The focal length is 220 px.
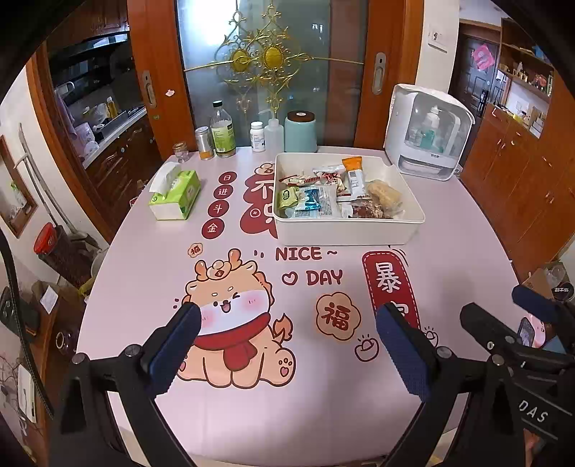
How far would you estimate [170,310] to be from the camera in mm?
365

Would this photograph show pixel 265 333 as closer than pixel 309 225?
Yes

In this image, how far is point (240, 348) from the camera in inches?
12.90

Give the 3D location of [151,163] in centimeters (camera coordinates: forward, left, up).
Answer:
(154.1, 114.9, 68.5)

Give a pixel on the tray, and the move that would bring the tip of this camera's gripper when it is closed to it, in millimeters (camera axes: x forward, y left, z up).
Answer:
(344, 230), offset (279, -112, 60)

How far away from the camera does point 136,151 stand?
1338 mm

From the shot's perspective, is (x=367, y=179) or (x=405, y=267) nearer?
(x=405, y=267)

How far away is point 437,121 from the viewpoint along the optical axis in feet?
1.620

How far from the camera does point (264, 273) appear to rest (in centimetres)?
41.8

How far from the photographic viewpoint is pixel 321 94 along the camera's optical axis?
24.72 inches

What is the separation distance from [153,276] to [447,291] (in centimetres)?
63.2

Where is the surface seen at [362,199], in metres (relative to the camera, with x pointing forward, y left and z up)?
(0.478, -0.174, 0.102)

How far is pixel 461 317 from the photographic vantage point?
0.347 feet

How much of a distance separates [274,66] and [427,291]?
752 millimetres

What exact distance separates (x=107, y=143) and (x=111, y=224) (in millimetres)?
556

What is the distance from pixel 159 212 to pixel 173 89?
18.12 inches

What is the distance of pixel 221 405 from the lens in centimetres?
26.5

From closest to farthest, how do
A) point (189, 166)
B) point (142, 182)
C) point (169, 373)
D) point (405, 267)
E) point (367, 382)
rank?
point (169, 373) < point (367, 382) < point (405, 267) < point (189, 166) < point (142, 182)
